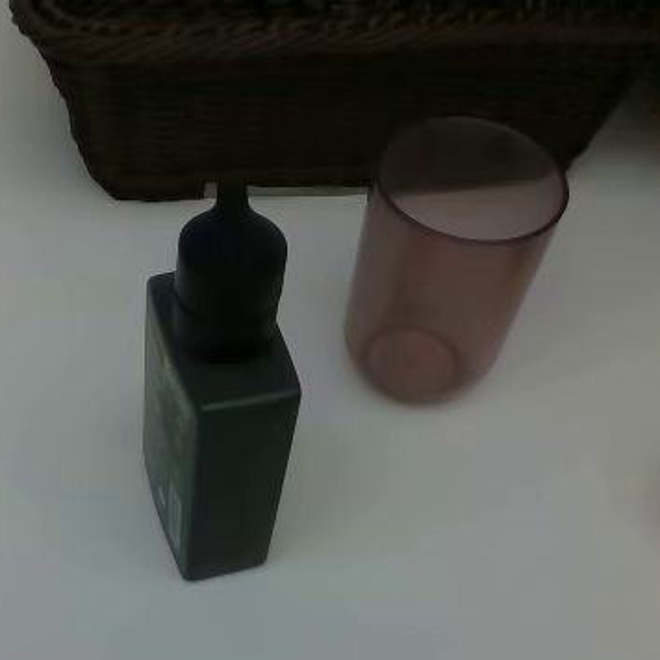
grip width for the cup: 6.5 cm
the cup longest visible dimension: 11.2 cm
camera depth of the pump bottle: 33.5 cm
